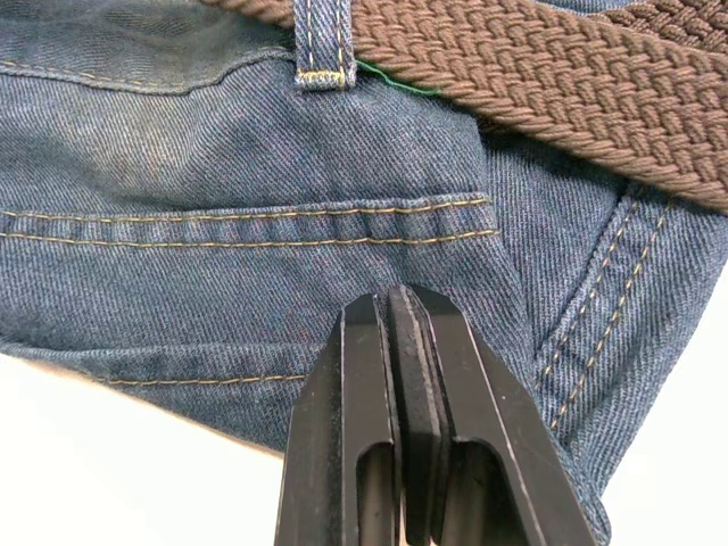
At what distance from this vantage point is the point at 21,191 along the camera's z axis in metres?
0.118

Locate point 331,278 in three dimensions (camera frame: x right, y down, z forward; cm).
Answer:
(-0.7, 0.2, 10.3)

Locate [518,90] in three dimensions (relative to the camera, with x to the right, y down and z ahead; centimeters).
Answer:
(3.6, -4.2, 10.2)

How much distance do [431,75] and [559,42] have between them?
1.14 inches

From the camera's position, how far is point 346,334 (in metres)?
0.073

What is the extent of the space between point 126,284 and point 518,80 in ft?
0.349

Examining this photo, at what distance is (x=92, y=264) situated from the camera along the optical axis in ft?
0.366

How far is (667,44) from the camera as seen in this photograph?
0.318 feet

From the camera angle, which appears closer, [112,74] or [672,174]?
[672,174]

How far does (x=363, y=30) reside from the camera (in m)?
0.102

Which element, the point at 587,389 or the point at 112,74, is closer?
the point at 587,389

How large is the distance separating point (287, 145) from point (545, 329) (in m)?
0.073

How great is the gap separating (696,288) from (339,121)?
8.8 cm

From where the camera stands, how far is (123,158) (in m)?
0.115

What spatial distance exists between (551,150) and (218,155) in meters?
0.080

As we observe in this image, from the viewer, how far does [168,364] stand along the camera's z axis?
0.338 feet

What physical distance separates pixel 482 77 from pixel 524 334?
5.9cm

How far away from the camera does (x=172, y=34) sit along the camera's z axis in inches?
4.87

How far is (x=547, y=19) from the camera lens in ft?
0.324

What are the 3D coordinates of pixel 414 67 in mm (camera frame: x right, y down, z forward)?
(12, -47, 102)
